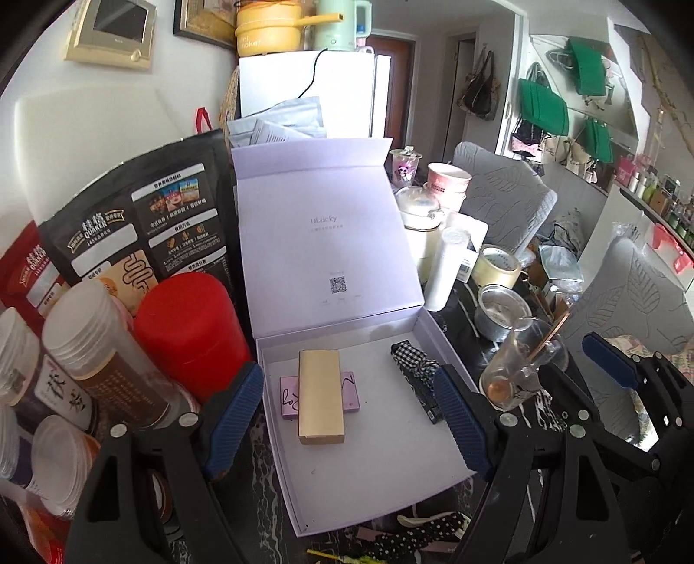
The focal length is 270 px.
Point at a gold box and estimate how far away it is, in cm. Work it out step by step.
Position in the image: (320, 396)
Opposite edges: (298, 396), (342, 396)
Size in the image = 342 - 298 = 44 px
True size ~ 4.3 cm
Depth = focal length * true size / size in the image = 270 * 4.3 / 44 = 26.4 cm
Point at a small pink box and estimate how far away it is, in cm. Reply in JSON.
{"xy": [352, 393], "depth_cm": 29.3}
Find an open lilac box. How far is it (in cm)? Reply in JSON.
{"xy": [369, 486], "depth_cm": 22.6}
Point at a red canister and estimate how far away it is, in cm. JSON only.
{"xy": [191, 334], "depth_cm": 18.9}
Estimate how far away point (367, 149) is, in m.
0.345
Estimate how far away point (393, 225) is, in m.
0.357
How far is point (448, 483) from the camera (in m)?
0.225
